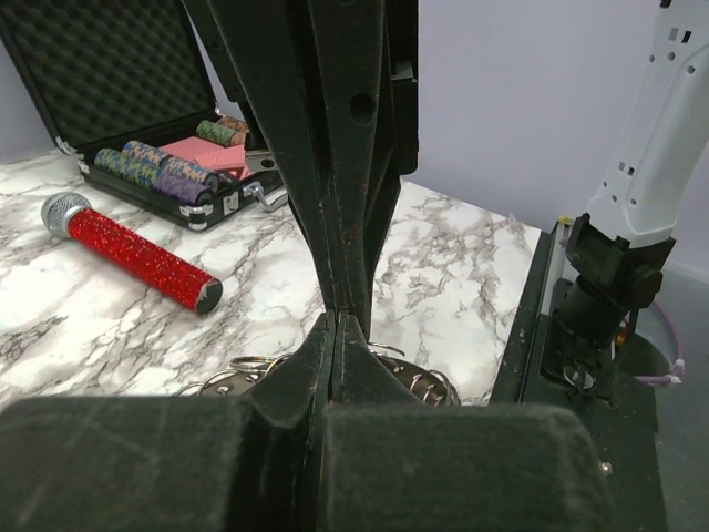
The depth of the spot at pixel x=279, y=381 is 88 mm.
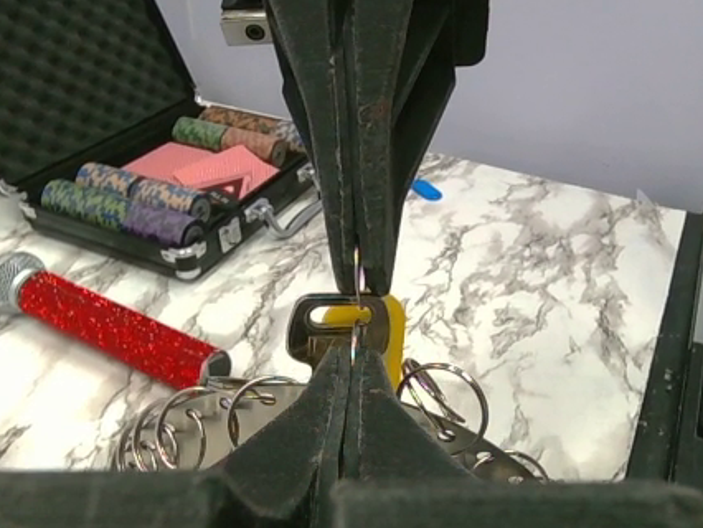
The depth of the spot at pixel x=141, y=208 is 609 mm.
